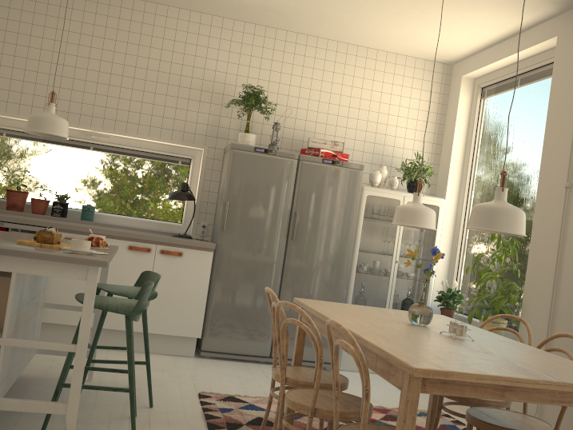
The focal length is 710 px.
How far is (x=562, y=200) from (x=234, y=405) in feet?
8.17

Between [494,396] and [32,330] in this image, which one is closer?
[494,396]

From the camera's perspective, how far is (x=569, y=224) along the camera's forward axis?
4.47m

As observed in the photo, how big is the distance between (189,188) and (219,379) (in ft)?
5.69

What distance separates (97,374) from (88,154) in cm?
221

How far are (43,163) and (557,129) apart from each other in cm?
417

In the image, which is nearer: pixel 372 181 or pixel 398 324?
pixel 398 324

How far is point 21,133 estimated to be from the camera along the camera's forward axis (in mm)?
6119

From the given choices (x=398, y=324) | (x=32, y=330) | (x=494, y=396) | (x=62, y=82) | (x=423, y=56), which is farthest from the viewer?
(x=423, y=56)

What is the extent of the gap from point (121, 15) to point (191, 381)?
10.4 ft

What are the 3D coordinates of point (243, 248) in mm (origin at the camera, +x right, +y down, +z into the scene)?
(-349, 276, 5788)

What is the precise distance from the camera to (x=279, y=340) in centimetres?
310

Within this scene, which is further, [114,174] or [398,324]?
[114,174]

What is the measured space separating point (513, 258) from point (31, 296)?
10.7 ft

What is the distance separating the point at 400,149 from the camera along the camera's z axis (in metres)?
6.60

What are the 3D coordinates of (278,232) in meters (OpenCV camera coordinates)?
(-0.06, 0.14, 5.85)

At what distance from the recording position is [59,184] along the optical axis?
618cm

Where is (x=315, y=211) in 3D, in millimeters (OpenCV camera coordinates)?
(241, -30, 5905)

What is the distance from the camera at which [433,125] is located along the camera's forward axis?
6.66 meters

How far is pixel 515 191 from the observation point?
5542 mm

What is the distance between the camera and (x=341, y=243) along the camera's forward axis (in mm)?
5954

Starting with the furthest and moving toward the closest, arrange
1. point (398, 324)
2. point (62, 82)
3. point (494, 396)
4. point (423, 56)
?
1. point (423, 56)
2. point (62, 82)
3. point (398, 324)
4. point (494, 396)

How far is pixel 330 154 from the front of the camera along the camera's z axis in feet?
19.7
